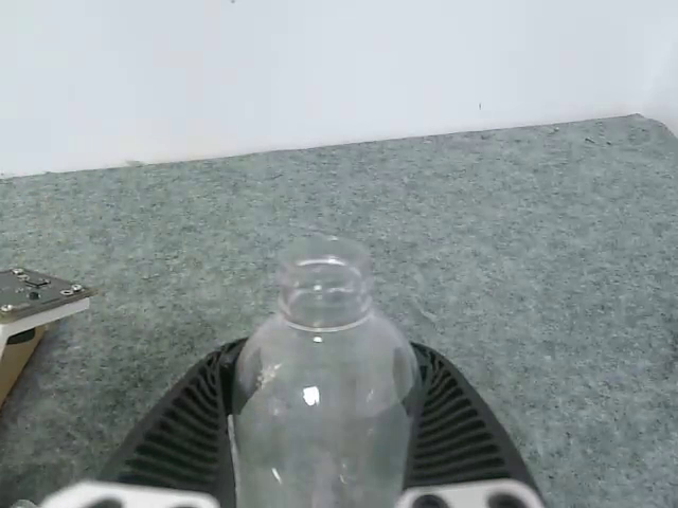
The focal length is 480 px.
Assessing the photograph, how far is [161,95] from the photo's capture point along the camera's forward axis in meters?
0.380

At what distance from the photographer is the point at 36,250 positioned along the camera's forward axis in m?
0.333

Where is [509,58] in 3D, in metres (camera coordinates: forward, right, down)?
(0.426, 0.142, -0.175)

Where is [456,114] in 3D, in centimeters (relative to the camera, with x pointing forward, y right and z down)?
(45.2, 10.1, -13.3)

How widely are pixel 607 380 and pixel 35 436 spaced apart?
0.313 m

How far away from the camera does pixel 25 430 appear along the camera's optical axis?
245mm

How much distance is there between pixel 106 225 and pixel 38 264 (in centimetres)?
5.1

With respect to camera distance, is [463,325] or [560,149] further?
[560,149]

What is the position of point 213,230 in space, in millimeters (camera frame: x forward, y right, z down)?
(354, -101, -19)

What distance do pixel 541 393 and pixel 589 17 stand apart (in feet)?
1.101

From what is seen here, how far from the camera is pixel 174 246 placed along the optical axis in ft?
1.120

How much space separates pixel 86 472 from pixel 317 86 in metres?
0.317

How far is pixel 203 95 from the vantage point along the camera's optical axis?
1.270 ft

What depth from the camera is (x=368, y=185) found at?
400 millimetres

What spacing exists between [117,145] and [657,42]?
0.499 m

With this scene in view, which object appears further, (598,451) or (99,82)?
(99,82)

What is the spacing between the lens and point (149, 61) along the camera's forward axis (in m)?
0.362

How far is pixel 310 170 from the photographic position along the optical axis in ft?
1.348

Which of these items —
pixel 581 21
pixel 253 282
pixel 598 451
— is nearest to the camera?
pixel 598 451

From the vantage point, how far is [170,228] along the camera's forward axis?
1.161ft

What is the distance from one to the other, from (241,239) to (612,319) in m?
0.257

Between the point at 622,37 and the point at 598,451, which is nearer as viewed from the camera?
the point at 598,451

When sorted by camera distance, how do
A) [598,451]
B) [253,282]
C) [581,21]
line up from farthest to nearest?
[581,21] → [253,282] → [598,451]
